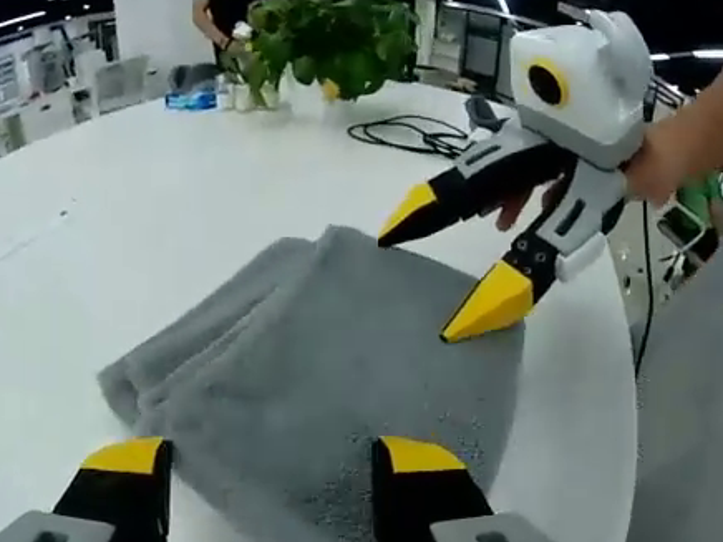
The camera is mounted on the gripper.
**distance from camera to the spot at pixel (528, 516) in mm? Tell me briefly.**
Estimated at 136mm.

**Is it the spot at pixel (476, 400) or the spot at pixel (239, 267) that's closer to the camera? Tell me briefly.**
The spot at pixel (476, 400) is closer.

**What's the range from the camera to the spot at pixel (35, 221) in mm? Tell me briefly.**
Estimated at 280mm.

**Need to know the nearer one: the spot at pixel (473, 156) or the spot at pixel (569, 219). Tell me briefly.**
Looks like the spot at pixel (569, 219).

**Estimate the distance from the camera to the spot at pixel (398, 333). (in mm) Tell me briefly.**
It's about 170mm away.

